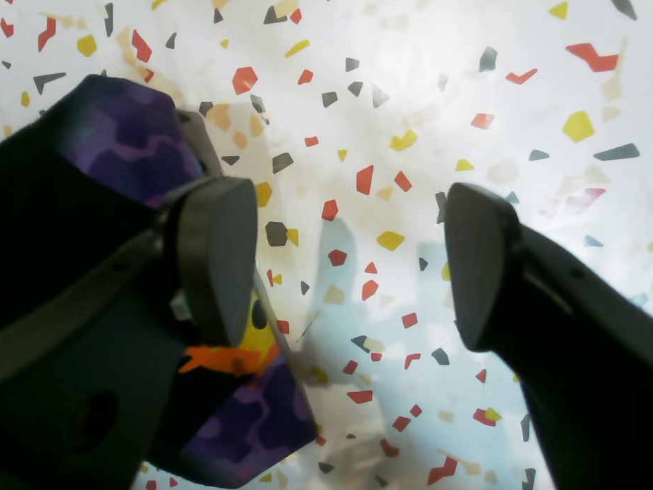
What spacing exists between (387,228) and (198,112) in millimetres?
118

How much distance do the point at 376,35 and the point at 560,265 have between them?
14.7 centimetres

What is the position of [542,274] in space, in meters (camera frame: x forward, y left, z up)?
(0.071, -0.041, -0.006)

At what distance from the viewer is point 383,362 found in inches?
8.35

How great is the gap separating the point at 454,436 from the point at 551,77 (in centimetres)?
18.5

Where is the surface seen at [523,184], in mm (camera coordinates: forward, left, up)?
(172, -91, 28)

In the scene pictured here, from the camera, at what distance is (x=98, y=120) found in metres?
0.190

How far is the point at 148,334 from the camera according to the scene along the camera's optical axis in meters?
0.080

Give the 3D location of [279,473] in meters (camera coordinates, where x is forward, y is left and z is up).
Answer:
(0.249, 0.030, -0.147)

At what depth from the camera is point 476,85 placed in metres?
0.169

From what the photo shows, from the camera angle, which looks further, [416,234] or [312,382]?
[312,382]

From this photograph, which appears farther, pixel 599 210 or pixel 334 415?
pixel 334 415

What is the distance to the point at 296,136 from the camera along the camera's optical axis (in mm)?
198

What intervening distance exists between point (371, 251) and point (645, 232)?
123 millimetres

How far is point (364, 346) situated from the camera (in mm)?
213

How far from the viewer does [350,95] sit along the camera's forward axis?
186mm

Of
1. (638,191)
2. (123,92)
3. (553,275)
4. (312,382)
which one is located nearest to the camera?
(553,275)

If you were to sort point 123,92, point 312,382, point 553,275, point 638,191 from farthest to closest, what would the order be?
1. point 312,382
2. point 123,92
3. point 638,191
4. point 553,275

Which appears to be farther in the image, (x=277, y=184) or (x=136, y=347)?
(x=277, y=184)

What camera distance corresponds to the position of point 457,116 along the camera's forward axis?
0.174 m

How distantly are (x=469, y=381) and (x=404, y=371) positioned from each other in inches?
1.34

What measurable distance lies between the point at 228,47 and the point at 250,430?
196 millimetres

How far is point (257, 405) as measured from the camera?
0.202 m
